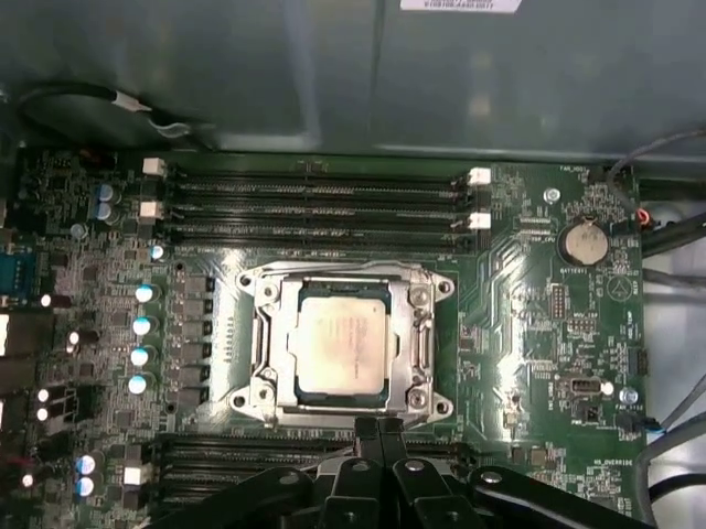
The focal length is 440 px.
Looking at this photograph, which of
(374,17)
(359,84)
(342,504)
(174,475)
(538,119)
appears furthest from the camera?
(174,475)

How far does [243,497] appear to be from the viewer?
0.319 ft

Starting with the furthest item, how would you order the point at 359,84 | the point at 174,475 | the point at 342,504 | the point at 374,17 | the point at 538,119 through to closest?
the point at 174,475, the point at 538,119, the point at 359,84, the point at 374,17, the point at 342,504

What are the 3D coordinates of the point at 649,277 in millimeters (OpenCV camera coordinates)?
(152, 4, 220)

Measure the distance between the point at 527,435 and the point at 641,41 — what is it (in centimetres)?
16.2

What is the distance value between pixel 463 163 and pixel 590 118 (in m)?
0.06

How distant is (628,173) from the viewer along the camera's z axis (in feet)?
0.67

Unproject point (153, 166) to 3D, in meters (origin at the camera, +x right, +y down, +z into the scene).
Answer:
(-0.087, -0.046, 0.194)

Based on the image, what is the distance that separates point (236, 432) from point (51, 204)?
0.465 ft

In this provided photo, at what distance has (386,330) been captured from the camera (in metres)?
0.20

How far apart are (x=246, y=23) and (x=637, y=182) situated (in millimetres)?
194

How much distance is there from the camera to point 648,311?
0.727ft

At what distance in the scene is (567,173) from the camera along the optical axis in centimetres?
21.3

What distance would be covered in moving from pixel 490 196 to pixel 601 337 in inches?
3.42

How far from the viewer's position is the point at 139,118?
18.5 cm

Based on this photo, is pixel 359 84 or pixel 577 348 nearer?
pixel 359 84

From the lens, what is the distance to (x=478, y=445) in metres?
0.20

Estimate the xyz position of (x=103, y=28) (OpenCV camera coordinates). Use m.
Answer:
(-0.073, -0.071, 0.128)

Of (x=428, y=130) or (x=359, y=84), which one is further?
(x=428, y=130)

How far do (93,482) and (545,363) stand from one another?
214 mm

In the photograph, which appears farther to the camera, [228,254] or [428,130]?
[228,254]

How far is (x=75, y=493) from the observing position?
0.649 ft

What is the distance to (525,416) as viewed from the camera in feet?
0.66
